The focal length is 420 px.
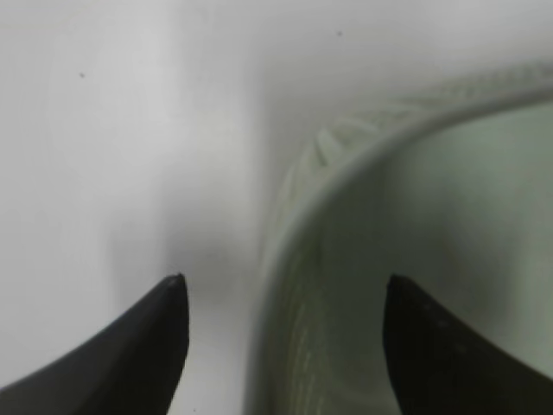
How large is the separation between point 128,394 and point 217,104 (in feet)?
0.243

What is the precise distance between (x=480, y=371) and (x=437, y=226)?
0.058 meters

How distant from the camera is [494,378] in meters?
0.071

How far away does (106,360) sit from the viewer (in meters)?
0.077

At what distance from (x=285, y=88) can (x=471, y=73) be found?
52mm

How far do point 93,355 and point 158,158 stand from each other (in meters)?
0.059

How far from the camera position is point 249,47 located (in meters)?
0.113

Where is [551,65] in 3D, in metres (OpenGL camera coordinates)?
(0.075, 0.035, -0.117)

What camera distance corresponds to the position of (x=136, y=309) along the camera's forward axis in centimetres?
9.7

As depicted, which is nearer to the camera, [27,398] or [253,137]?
[27,398]

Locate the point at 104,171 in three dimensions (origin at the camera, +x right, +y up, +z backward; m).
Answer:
(-0.050, 0.006, -0.123)

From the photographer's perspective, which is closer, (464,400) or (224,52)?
(464,400)

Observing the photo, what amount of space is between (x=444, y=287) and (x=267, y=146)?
2.73 inches

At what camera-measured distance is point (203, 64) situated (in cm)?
11.4

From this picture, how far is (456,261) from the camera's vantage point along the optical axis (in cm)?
12.8

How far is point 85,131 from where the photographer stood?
4.67 inches

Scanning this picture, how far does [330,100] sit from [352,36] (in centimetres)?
1.7

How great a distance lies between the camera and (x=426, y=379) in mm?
90

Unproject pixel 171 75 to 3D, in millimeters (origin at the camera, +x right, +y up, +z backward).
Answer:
(-28, 32, -115)

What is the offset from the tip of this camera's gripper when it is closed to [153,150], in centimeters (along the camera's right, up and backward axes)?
(-3.7, 4.4, -0.1)

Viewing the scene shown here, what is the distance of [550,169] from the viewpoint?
122mm

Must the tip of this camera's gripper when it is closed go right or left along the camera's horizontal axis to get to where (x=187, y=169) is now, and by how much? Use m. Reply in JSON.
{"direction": "left", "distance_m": 0.028}

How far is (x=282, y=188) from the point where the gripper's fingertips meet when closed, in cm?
3.4

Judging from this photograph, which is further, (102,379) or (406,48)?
(406,48)
